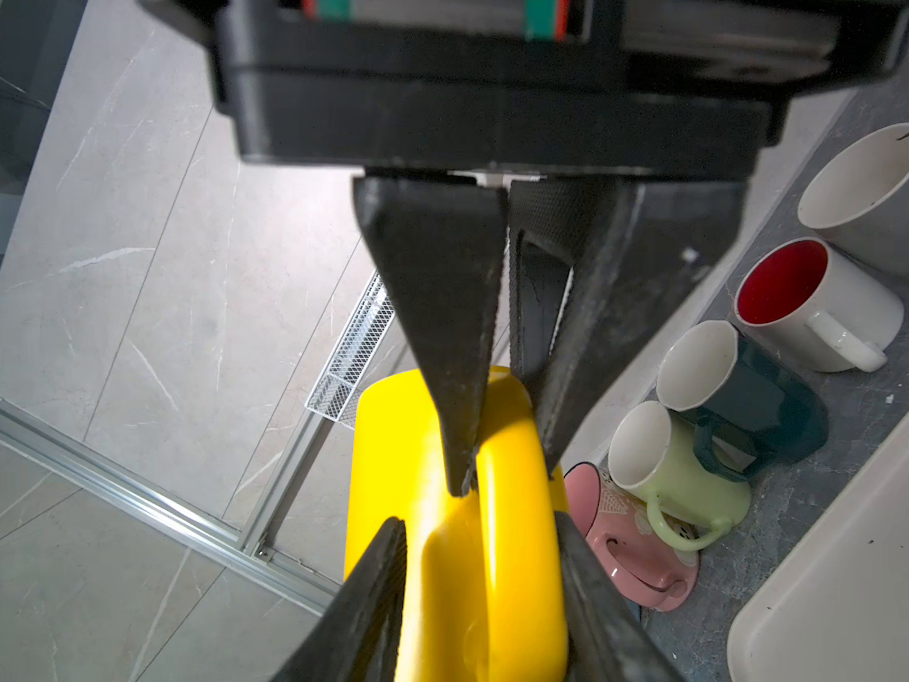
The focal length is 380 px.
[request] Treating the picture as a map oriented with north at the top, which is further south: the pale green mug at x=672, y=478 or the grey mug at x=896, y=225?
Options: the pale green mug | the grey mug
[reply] the pale green mug
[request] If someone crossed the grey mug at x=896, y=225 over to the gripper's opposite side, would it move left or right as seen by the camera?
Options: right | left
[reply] left
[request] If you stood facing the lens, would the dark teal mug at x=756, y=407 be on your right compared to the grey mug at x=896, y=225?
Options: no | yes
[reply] yes
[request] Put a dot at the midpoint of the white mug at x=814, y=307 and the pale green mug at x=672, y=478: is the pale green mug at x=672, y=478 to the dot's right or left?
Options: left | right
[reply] left
